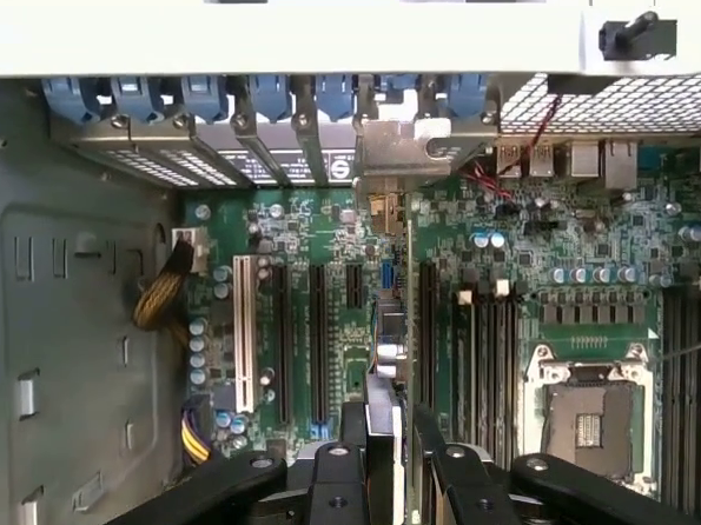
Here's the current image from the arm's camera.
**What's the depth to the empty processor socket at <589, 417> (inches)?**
10.4 inches

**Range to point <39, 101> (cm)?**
14.7 centimetres

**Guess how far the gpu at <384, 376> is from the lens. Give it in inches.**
5.8 inches

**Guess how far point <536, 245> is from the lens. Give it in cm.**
26.5 centimetres

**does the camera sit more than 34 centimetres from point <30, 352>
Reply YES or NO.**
NO

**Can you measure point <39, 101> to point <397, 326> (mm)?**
134 millimetres

